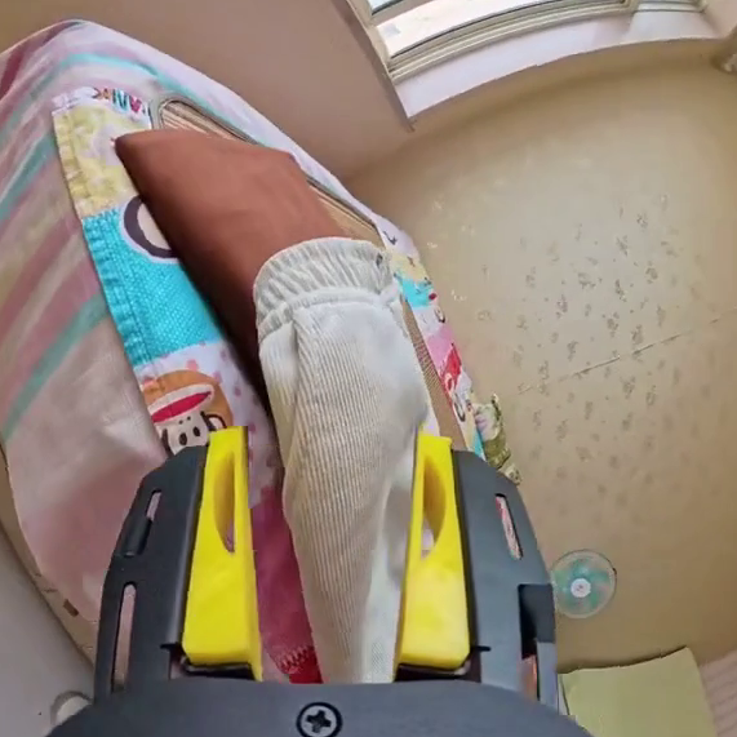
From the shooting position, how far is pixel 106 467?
193 mm

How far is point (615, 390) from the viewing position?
1.525 metres

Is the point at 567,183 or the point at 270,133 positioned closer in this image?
the point at 270,133

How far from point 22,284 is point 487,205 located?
176.6 centimetres

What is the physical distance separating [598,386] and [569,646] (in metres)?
1.652

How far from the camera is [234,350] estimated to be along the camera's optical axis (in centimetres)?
25.5

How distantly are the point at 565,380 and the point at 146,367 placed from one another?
69.43 inches

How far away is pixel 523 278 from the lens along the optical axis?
160.5 cm

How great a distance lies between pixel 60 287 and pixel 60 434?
10.8 centimetres

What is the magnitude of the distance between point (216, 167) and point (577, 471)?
6.252ft

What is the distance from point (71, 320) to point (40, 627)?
0.624m

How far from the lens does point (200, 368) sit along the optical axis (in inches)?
8.66

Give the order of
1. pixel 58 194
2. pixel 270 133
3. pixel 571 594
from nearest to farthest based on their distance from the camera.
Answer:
1. pixel 58 194
2. pixel 270 133
3. pixel 571 594

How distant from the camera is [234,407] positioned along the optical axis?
0.775 ft

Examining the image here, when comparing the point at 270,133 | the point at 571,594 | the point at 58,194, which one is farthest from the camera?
the point at 571,594

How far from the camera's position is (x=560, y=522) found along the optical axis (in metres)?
1.662

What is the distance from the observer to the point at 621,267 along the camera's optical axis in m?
1.450

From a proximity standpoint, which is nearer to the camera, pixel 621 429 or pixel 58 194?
pixel 58 194

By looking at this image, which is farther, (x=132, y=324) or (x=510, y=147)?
(x=510, y=147)

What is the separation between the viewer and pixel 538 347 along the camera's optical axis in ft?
5.327

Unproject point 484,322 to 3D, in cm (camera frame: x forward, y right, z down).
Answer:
(168.7, 54.6, -22.8)

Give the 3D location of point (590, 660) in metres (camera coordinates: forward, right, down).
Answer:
(1.634, 1.548, 1.805)

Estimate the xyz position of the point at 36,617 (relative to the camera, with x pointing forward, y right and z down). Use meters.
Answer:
(0.358, -0.583, 0.408)
